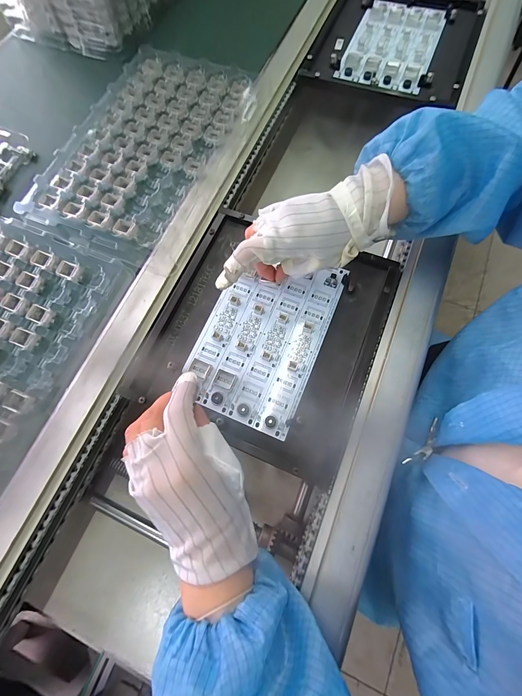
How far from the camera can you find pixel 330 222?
0.857ft

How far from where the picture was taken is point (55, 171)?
15.02 inches

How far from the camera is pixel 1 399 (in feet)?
1.005

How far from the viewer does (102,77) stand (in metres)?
0.450

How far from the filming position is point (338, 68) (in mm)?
465

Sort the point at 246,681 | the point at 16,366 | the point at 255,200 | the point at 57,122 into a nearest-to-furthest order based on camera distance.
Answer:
the point at 246,681, the point at 16,366, the point at 57,122, the point at 255,200

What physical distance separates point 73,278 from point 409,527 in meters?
0.434

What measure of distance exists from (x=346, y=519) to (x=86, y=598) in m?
0.337

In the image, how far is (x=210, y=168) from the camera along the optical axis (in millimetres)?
398

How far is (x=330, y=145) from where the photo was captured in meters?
0.571

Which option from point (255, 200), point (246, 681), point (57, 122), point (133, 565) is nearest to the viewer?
point (246, 681)

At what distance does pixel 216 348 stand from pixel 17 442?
0.716 ft

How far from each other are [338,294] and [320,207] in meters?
0.110

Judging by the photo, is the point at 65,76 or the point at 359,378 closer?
the point at 359,378

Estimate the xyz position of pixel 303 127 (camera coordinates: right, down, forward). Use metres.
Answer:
(0.080, -0.414, 0.559)

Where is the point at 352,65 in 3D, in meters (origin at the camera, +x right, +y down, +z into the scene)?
(0.142, -0.440, 0.464)

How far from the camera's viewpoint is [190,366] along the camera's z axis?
0.326 metres

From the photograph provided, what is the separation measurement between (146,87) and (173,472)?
52.7 centimetres

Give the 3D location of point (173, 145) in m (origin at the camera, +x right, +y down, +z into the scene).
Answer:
(-0.118, -0.273, 0.399)

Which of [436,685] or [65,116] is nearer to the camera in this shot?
[436,685]

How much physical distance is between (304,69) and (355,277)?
0.358 meters

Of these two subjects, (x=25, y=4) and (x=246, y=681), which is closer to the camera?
(x=246, y=681)

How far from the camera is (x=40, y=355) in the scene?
0.322 meters
